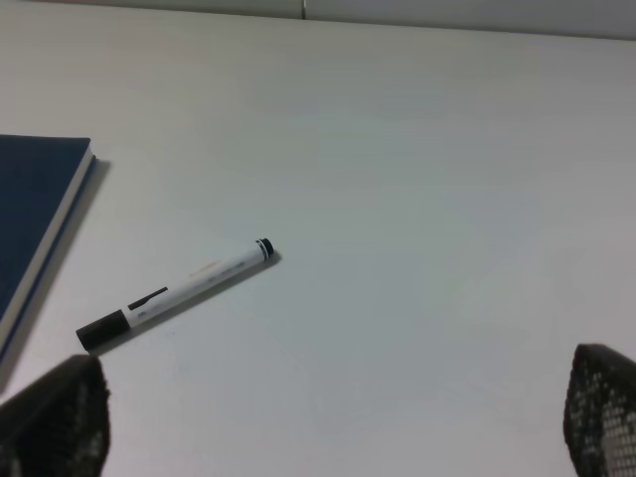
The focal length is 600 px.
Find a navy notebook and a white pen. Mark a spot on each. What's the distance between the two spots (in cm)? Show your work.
Navy notebook: at (43, 169), depth: about 47.6 cm
White pen: at (115, 323), depth: about 39.9 cm
Difference across the image: about 13.8 cm
Depth difference = 47.6 - 39.9 = 7.7 cm
Straight-line distance = sqrt(difference across the image^2 + depth difference^2) = sqrt(13.8^2 + 7.7^2) = 15.8 cm
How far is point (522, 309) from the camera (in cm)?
41.5
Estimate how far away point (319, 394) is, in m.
0.374
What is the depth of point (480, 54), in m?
0.620
